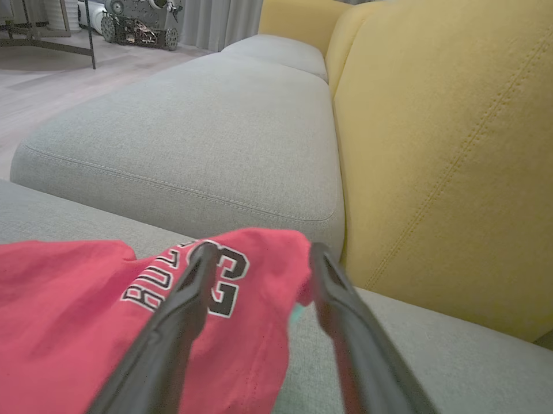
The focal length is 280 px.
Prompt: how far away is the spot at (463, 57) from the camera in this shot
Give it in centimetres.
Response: 32.8

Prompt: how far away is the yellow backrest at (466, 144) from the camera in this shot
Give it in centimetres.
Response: 30.2

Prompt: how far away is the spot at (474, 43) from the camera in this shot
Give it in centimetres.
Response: 31.8

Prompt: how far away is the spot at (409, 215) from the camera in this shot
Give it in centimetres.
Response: 36.1

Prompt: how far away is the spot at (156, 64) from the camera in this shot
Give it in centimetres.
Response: 229.5

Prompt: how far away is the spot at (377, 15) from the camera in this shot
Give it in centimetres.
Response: 93.2

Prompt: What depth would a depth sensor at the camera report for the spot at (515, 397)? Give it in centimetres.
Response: 22.3

